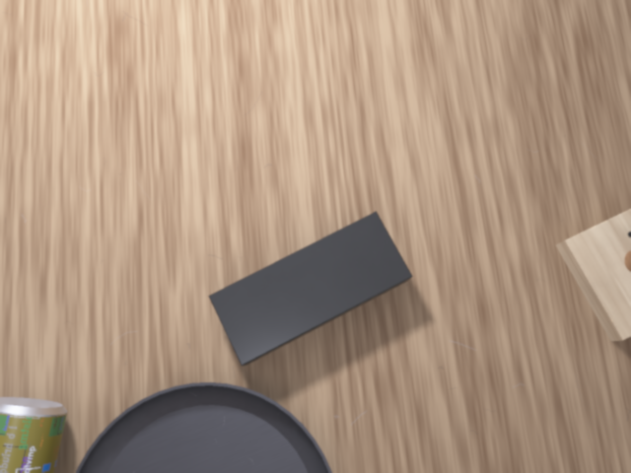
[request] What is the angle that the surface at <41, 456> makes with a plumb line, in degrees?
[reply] 26
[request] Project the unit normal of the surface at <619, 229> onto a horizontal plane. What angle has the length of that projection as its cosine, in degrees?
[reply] 90
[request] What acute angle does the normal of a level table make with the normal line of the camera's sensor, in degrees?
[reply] 12
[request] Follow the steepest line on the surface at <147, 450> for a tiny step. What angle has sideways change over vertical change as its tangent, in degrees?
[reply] 90
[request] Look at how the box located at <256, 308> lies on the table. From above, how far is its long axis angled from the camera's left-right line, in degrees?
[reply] 27
